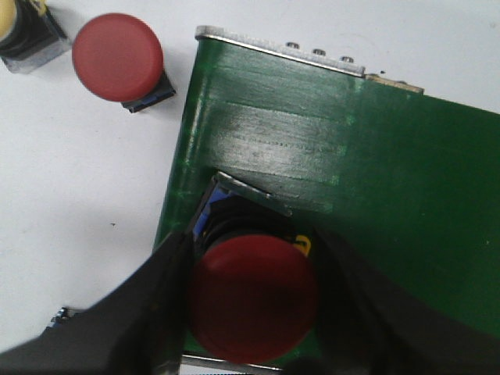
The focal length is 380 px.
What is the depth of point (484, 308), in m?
0.205
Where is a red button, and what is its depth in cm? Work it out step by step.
Pixel: (117, 51)
Endpoints: (73, 57), (162, 57)
Span in pixels = 162 − 73 = 89 px
Physical span ≈ 3.8 cm
Depth = focal length × physical span / span in pixels = 380 × 3.8 / 89 = 16.2 cm
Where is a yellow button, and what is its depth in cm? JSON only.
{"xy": [8, 19], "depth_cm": 16.6}
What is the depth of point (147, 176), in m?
0.248
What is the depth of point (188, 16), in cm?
24.2
